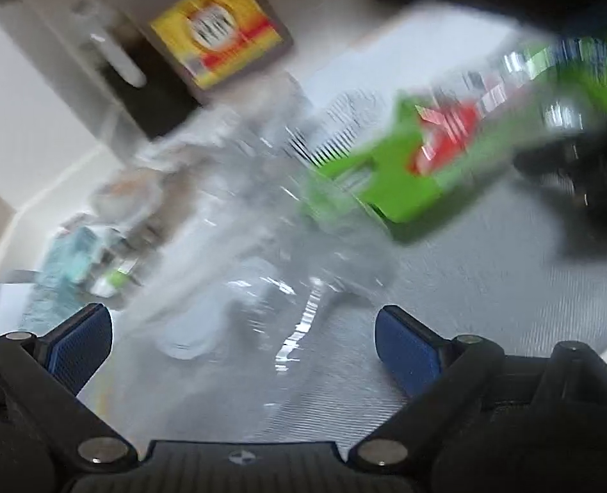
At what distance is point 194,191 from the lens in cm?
37.5

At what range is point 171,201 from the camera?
1.114 feet

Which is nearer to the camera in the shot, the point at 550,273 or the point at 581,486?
the point at 581,486

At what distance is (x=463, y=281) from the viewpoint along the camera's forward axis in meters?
0.199

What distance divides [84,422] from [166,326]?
0.773ft

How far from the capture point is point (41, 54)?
48.6cm

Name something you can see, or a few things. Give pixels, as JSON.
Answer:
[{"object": "clear plastic bag", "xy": [259, 243]}]

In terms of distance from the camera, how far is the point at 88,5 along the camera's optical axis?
48.5cm

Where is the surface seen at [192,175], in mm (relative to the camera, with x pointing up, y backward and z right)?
(55, -362, -87)

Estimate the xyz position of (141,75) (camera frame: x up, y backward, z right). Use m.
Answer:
(0.203, -0.517, -0.192)

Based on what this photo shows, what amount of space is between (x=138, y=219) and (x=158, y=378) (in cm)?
11.3

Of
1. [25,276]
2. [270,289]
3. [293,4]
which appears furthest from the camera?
[293,4]

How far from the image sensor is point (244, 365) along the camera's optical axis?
23.6 centimetres

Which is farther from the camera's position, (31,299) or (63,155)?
(63,155)

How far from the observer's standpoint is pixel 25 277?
0.447 m

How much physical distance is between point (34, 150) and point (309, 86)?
349 millimetres

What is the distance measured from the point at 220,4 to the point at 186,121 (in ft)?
0.549

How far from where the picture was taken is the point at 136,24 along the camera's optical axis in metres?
0.500
